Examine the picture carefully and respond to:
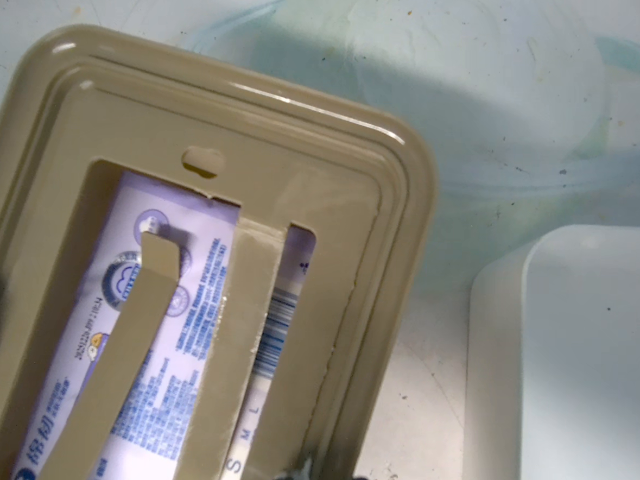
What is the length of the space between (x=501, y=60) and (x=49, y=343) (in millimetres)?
249

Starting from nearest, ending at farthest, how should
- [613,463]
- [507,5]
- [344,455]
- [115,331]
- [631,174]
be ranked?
[344,455] < [115,331] < [613,463] < [631,174] < [507,5]

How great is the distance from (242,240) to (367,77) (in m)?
0.15

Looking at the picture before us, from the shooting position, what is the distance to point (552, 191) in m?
0.20

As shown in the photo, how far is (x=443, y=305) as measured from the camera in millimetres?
191

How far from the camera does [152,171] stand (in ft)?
0.39

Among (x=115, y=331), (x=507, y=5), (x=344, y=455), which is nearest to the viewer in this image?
(x=344, y=455)

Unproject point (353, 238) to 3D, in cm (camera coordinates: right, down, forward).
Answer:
(1.0, 0.0, 10.9)

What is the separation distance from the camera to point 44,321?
0.372 feet

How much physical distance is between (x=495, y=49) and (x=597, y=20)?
0.186ft

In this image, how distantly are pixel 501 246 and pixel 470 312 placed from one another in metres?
0.04

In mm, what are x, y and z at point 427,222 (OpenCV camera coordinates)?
(31, -4, 107)

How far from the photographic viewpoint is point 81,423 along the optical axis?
108 millimetres

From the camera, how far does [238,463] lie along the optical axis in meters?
0.10

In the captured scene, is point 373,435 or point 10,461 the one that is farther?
point 373,435

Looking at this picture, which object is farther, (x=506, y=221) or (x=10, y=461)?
(x=506, y=221)

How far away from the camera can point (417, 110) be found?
21.5 cm

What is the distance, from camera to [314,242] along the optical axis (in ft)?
0.38

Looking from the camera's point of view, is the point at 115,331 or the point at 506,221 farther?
the point at 506,221

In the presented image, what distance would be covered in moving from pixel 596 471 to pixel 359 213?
0.17 metres

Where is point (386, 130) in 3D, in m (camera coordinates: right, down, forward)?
(0.019, -0.029, 0.112)

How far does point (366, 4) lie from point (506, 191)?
13.0cm

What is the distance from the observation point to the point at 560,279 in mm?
189
